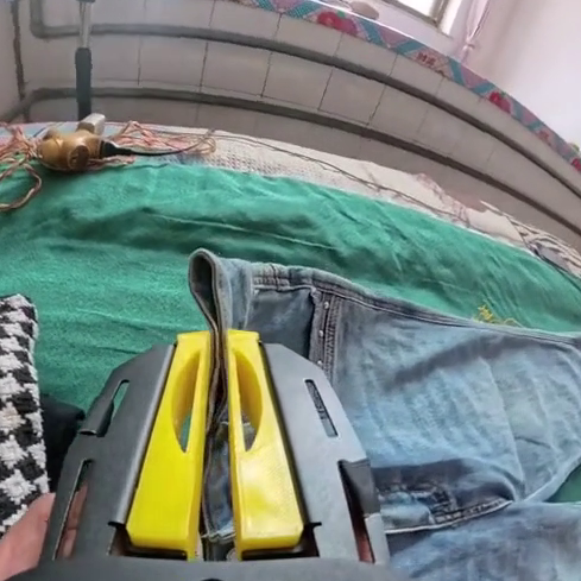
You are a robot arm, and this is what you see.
Q1. quick q: the point at (181, 480) farther from cam than the point at (216, 139)?
A1. no

Q2. What's the camera's distance to the point at (124, 321) in m? No need to be exact. Leave out the unit.
A2. 0.31

Q3. How far from the camera would you say the point at (114, 87) is in m? No need to be exact. Leave out the unit.
A3. 1.04

Q4. Determine whether the point at (13, 458) or the point at (385, 177) is closer to the camera.
A4. point at (13, 458)

